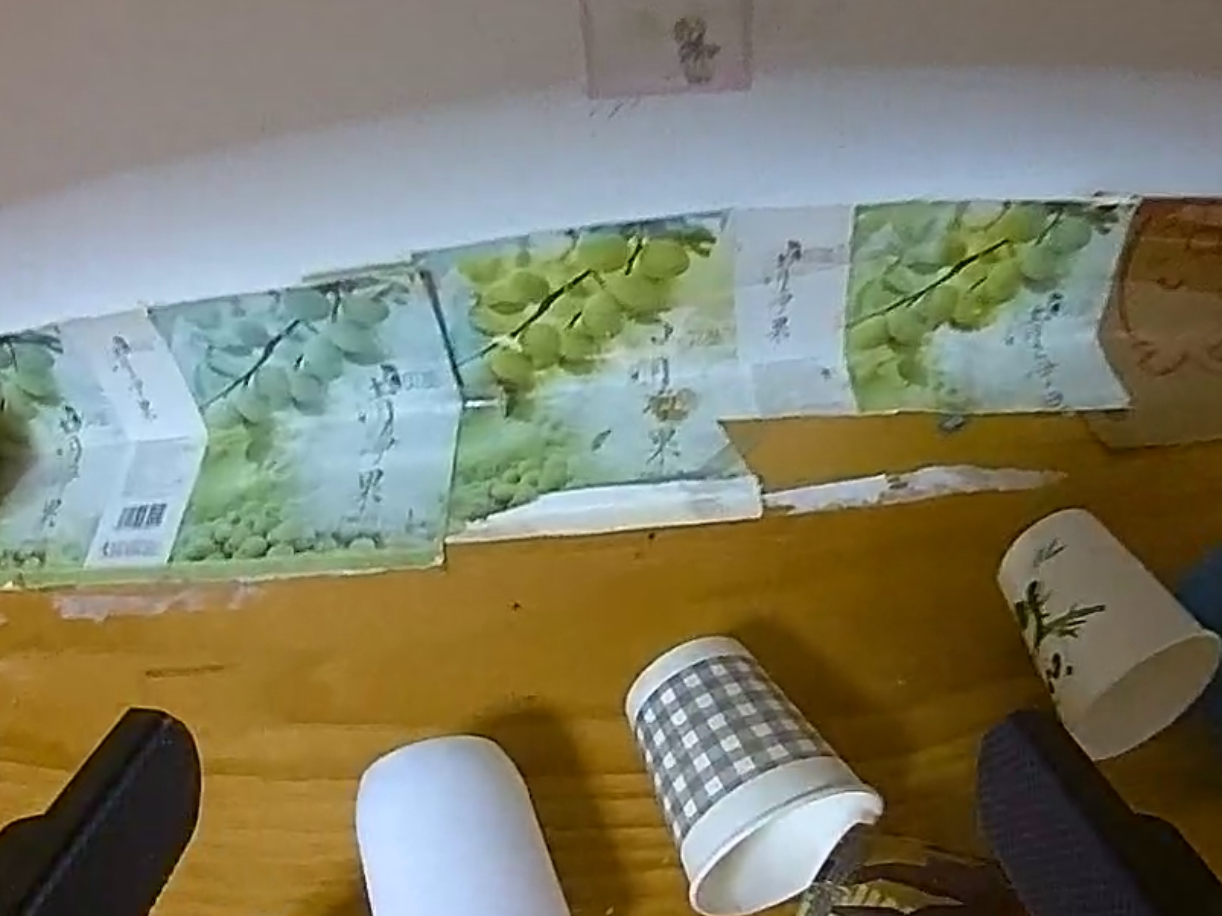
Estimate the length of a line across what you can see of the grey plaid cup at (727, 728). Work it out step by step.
True span ≈ 5.3 cm
Edges: (650, 774), (784, 695)
Span in the image = √((784 − 650)² + (774 − 695)²) = 156 px
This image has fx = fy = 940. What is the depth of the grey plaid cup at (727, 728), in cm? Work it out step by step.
Depth = focal length × true span / span in the image = 940 × 5.3 / 156 = 31.9 cm
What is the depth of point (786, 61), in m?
0.374
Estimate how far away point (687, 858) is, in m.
0.281
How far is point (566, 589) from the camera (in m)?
0.421
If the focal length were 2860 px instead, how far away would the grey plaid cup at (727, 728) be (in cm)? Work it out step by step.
Depth = focal length × true span / span in the image = 2860 × 5.3 / 156 = 97.2 cm
